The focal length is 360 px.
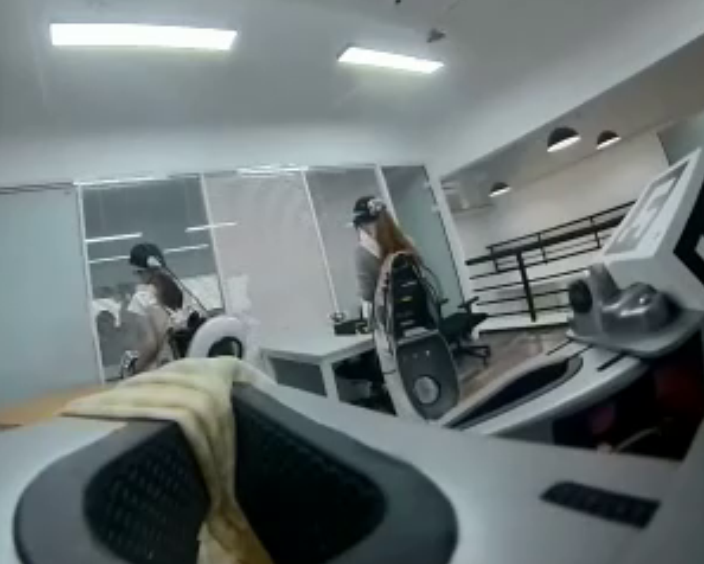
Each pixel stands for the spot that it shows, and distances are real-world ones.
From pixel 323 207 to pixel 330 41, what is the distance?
1781mm

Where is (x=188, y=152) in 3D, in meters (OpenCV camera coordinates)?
(-1.458, -1.184, 2.882)

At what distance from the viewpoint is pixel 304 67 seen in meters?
3.544

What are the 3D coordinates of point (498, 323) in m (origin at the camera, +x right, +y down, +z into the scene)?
(1.961, 0.573, 5.025)

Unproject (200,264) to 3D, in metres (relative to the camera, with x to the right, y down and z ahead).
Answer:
(-1.274, -0.126, 2.867)

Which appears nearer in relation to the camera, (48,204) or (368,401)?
(48,204)

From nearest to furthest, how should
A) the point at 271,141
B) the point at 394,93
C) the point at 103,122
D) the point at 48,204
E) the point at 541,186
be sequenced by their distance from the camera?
the point at 48,204, the point at 103,122, the point at 271,141, the point at 394,93, the point at 541,186

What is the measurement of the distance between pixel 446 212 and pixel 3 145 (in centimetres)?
508.1

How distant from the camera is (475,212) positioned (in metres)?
5.938

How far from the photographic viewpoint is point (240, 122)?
10.756ft

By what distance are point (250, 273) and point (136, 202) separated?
47.66 inches

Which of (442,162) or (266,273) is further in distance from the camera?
(442,162)

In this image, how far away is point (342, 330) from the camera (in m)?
2.991

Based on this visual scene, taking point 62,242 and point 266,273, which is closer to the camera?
point 62,242

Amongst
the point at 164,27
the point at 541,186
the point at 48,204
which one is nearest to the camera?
the point at 164,27

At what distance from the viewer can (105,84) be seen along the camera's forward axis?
2.385 m

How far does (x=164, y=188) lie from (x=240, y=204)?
0.743 meters

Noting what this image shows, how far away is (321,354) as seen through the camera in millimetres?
2434

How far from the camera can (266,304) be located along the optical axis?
3234mm

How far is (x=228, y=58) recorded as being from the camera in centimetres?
292.4

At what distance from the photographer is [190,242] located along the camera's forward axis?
9.286 feet

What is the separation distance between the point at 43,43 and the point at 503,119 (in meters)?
5.195

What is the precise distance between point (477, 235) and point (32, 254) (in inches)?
230.94
